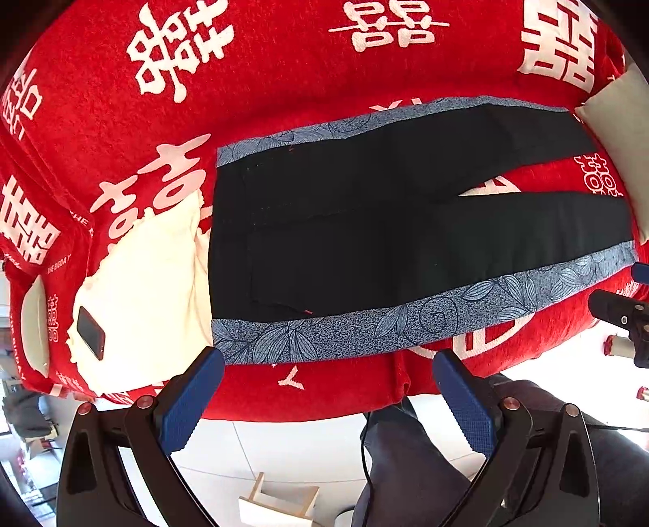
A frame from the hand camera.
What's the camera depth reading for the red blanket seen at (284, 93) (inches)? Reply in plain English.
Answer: I'd say 14.6 inches.
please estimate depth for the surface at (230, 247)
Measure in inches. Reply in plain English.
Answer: Roughly 14.1 inches.
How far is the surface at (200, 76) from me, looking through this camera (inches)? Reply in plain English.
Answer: 11.7 inches, roughly.
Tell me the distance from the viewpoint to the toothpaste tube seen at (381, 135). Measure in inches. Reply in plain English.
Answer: This image doesn't seem to have a toothpaste tube in it.
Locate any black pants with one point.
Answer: (365, 227)
